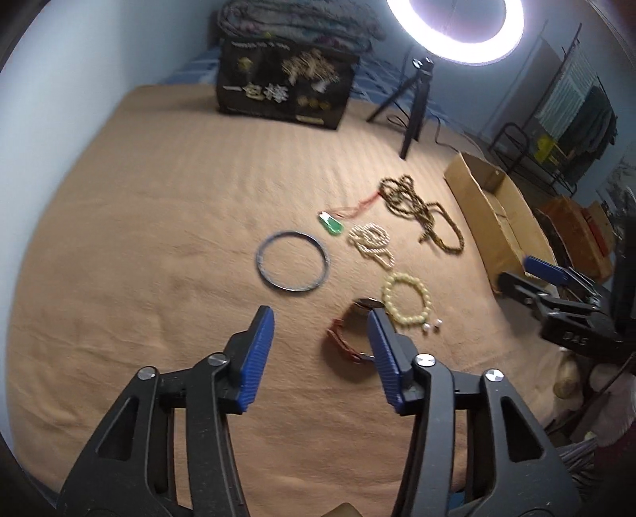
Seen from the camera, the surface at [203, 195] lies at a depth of 25.9 cm.
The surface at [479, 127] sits 165.4 cm from the camera.
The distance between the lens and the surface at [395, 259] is 27.3 cm.
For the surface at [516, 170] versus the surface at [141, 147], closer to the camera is the surface at [141, 147].
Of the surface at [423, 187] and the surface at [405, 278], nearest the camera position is the surface at [405, 278].
